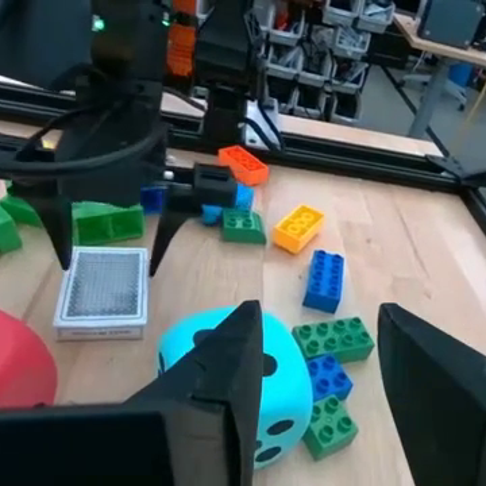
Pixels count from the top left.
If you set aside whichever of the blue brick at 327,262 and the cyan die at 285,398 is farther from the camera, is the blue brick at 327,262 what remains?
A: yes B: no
B

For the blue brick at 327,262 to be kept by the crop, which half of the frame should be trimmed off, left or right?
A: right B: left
B

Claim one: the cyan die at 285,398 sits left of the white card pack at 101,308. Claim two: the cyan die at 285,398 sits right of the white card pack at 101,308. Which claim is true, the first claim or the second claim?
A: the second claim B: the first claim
A

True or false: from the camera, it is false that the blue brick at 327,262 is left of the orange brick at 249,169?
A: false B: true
B

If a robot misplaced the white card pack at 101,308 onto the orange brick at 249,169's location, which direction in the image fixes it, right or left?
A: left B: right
A

